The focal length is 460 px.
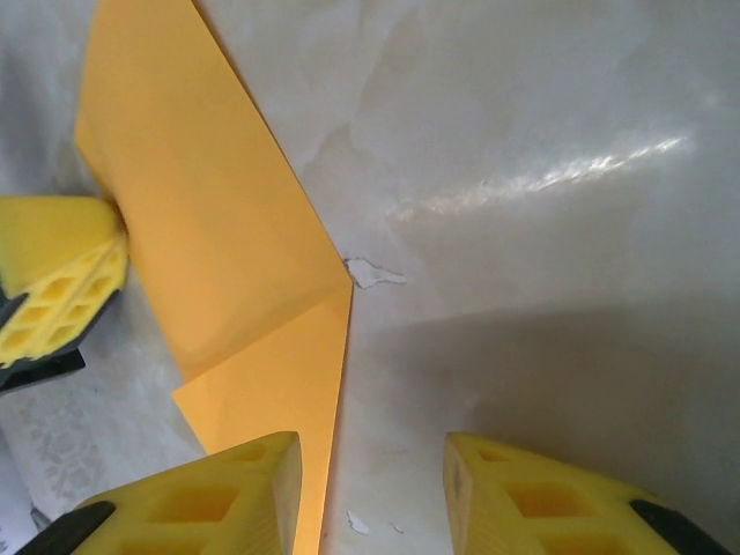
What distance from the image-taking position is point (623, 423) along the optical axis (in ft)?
0.24

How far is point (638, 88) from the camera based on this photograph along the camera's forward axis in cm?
6.0

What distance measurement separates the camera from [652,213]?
63mm

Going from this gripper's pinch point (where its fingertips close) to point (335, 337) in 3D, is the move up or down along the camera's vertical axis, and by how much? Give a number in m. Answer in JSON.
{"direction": "up", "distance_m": 0.022}

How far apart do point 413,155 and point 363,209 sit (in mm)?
17

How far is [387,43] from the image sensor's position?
80 mm

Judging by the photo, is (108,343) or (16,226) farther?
(108,343)

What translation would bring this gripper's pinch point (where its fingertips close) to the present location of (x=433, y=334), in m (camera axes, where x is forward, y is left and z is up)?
(0.000, -0.012, 0.025)

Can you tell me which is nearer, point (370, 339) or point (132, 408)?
point (370, 339)

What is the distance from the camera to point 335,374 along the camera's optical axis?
0.380ft

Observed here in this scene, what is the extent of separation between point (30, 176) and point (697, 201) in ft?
0.87

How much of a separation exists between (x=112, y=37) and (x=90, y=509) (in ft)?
0.43

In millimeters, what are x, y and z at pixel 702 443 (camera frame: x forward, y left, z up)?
(67, -50, -24)

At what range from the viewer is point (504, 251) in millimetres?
78

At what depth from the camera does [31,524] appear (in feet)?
2.02

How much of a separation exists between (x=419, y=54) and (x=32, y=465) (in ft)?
2.03

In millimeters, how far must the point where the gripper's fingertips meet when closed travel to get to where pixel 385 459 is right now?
24

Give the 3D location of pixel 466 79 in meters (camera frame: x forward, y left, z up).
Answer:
(0.074, -0.016, 0.033)

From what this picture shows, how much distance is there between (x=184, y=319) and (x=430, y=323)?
9.7cm

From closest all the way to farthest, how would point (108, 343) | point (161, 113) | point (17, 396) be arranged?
point (161, 113)
point (108, 343)
point (17, 396)

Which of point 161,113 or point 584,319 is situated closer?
point 584,319

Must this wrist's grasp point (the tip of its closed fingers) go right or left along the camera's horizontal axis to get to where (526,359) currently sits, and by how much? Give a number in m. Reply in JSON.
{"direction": "right", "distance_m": 0.027}

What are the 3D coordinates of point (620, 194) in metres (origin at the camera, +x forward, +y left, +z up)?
(0.065, -0.036, 0.013)

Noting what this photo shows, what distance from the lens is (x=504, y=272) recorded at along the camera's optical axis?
0.08 meters

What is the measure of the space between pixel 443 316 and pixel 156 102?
0.10m

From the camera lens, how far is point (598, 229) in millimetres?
68

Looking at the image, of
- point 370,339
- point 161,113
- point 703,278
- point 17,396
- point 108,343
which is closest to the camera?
point 703,278
